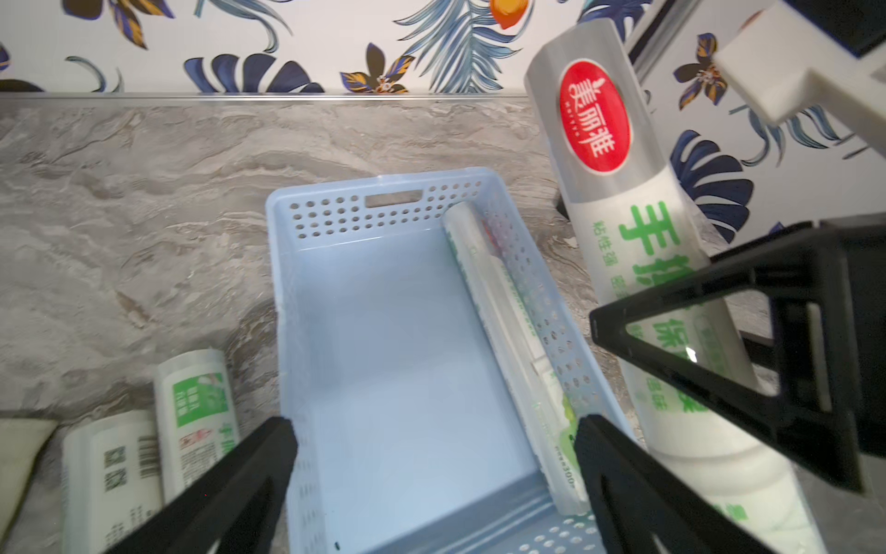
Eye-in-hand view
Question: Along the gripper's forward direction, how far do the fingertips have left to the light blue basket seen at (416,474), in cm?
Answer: 10.2 centimetres

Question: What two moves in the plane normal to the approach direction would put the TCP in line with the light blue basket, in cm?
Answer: 1.8 centimetres left, 19.2 centimetres down

